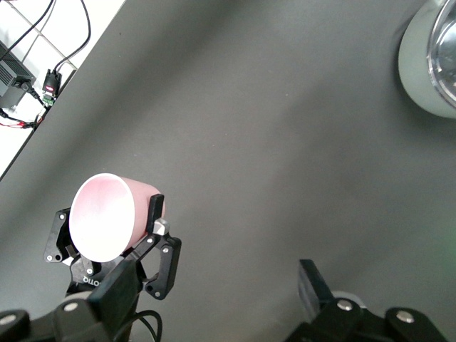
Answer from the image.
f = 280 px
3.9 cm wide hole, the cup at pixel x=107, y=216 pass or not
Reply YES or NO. NO
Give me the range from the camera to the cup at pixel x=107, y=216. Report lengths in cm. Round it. About 32 cm
